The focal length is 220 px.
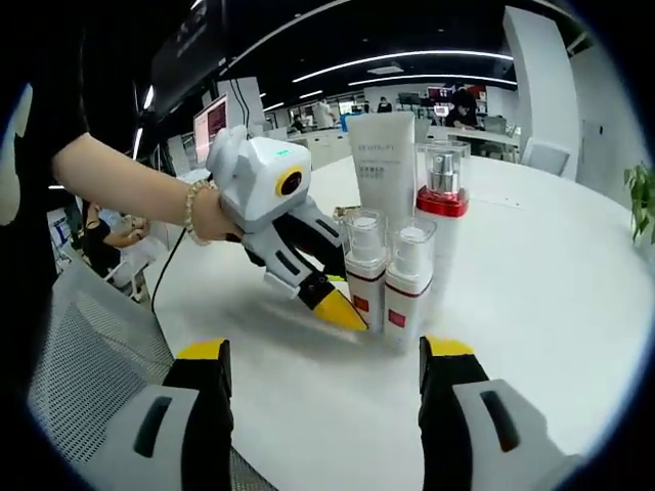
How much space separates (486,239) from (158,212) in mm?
463

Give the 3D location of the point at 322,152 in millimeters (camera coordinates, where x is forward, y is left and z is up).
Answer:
(2761, 29, 1270)

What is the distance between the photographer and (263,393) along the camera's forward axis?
0.522 feet

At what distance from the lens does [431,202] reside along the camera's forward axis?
13.6cm

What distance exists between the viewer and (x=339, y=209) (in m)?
0.466

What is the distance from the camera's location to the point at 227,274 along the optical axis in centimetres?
33.3

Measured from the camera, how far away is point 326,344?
0.199m

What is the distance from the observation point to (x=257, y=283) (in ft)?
0.985

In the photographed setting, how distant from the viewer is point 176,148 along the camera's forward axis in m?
3.798

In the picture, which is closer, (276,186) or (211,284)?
(276,186)

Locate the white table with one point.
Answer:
(532,276)

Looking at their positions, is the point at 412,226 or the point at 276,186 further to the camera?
the point at 276,186

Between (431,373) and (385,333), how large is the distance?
104 millimetres

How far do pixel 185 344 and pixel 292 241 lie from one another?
19.5cm

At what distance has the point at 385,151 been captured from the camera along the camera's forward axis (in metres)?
0.146

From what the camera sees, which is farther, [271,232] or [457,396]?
[271,232]

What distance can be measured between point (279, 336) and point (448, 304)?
18.9cm

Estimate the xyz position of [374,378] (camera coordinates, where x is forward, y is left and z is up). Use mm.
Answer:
(158, -42, -115)
